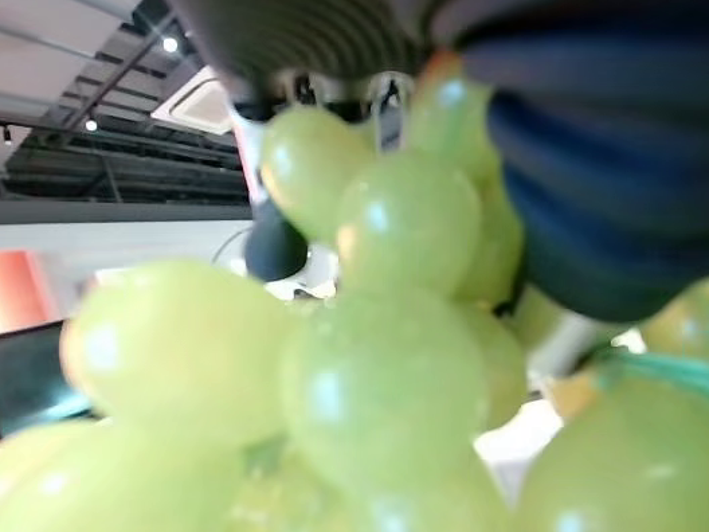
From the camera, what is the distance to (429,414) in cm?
5.9

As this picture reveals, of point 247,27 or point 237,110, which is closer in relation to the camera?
point 247,27

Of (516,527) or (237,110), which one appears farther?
(237,110)

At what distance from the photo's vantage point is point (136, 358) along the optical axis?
6.0cm

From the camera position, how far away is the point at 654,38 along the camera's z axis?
1.70 inches

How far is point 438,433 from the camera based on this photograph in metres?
0.06

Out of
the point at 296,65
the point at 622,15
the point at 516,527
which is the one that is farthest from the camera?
the point at 296,65

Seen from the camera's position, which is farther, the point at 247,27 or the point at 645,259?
the point at 247,27

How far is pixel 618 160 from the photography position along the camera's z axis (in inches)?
2.01

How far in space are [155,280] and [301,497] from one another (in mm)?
42

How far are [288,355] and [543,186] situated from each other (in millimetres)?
47

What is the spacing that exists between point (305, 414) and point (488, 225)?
4.6cm

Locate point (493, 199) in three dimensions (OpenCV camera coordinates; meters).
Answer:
(0.026, -0.012, 0.077)

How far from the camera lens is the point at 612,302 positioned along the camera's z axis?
6.2 centimetres

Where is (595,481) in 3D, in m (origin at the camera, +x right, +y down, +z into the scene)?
(0.040, 0.036, 0.064)

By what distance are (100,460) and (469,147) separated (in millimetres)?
77

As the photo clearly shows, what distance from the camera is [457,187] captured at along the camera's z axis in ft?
0.23

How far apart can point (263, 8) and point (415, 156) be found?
3.4 centimetres

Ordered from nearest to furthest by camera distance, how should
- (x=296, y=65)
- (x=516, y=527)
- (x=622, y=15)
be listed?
(x=622, y=15) < (x=516, y=527) < (x=296, y=65)

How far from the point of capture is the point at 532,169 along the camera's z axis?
61 millimetres

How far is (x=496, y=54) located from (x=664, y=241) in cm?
3.4

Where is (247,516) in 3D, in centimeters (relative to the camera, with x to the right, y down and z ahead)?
(-1.7, 4.1, 6.9)

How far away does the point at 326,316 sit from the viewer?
6.5 centimetres
